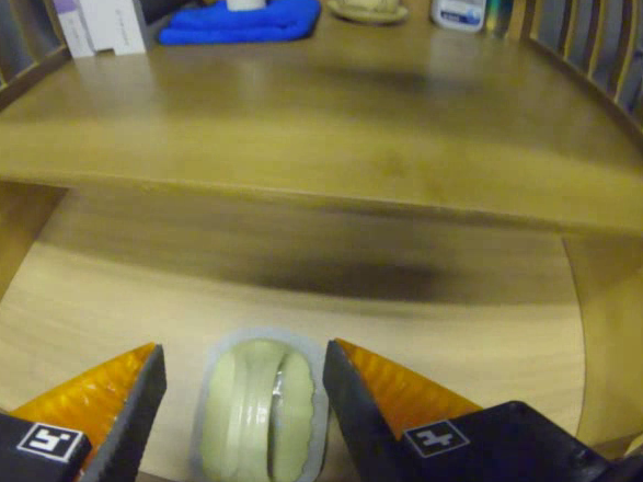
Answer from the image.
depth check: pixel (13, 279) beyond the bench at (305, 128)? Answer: yes
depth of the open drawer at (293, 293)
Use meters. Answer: about 0.235 m
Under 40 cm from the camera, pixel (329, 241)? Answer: yes
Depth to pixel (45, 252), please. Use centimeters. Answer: about 23.8 cm
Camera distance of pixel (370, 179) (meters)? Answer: about 0.147 m
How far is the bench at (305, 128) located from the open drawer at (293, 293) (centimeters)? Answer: about 12.4 cm
